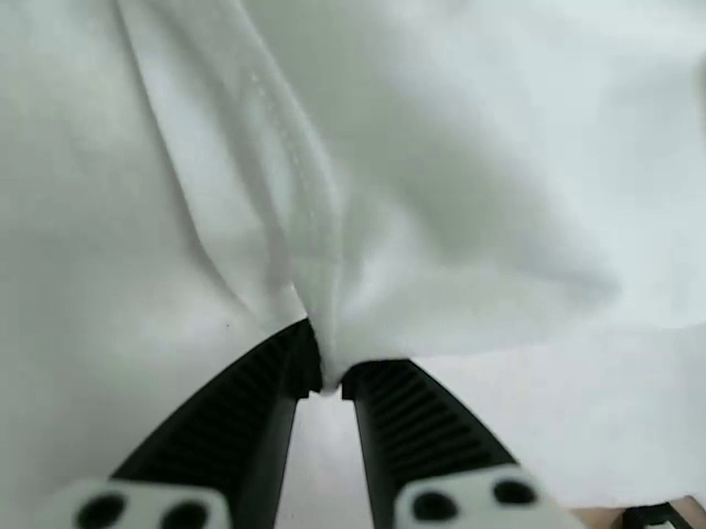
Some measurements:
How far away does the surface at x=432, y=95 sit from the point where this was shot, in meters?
0.132 m or so.
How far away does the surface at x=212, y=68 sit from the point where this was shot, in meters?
0.130 m or so.
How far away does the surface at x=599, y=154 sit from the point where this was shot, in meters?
0.137 m or so.
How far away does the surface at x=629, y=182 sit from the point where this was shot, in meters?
0.141 m or so.
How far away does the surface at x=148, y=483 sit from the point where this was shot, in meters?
0.086 m or so.
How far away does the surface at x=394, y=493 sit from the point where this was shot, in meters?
0.086 m or so.
